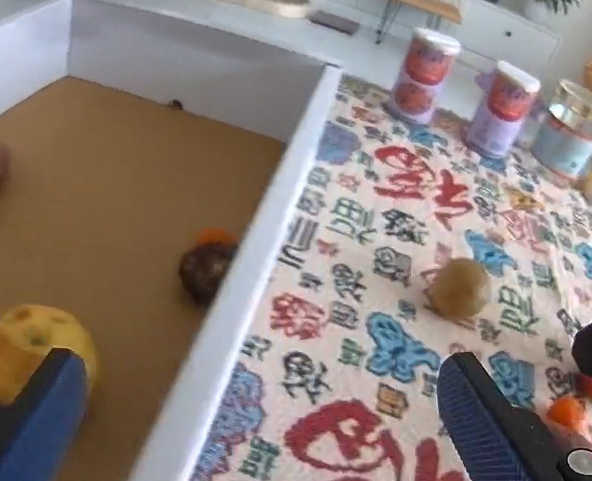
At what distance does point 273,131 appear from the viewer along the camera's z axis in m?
0.51

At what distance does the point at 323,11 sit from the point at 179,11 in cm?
88.1

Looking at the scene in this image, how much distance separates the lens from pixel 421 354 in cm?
35.8

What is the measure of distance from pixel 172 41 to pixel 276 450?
1.301 feet

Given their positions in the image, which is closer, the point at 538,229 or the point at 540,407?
the point at 540,407

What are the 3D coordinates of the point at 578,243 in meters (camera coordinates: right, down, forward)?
(0.340, 0.007, 0.544)

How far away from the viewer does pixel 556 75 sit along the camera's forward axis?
275.5cm

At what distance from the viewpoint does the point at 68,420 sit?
9.7 centimetres

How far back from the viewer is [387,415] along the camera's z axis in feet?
1.03

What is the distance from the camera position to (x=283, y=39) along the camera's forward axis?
2.29m

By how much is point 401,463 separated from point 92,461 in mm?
180

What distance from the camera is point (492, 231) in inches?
20.06

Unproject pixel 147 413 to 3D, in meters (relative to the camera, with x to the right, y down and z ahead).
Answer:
(-0.082, 0.098, 0.266)

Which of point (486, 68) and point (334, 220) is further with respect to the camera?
point (486, 68)

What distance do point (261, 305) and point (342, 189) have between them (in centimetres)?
17.9

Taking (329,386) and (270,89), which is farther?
(270,89)

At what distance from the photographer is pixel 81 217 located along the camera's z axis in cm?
36.4
